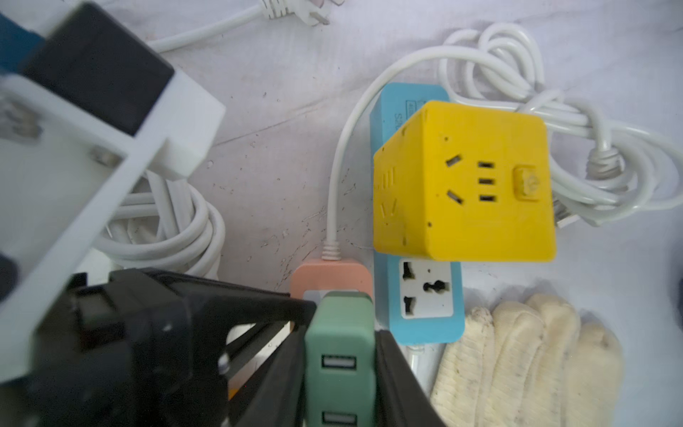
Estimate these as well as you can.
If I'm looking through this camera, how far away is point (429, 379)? 173 mm
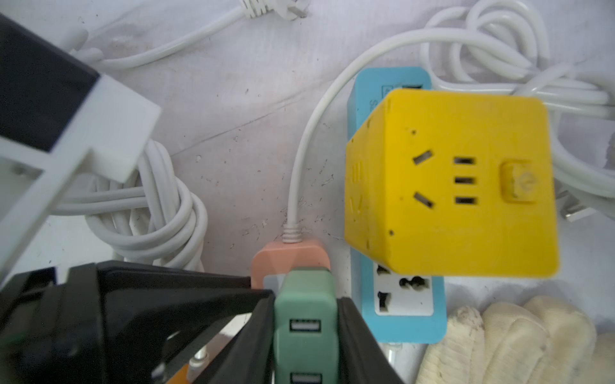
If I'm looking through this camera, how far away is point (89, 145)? 70 mm
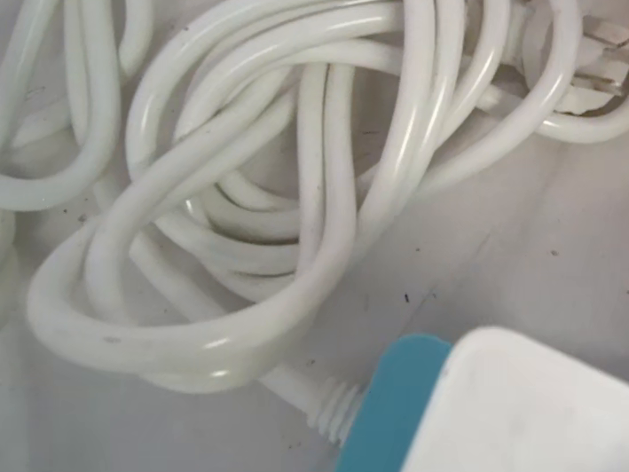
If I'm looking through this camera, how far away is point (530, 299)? 156 mm
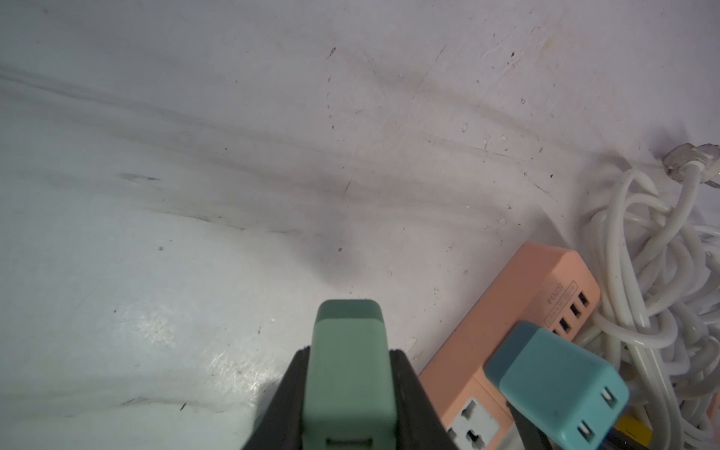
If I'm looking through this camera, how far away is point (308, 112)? 142 mm
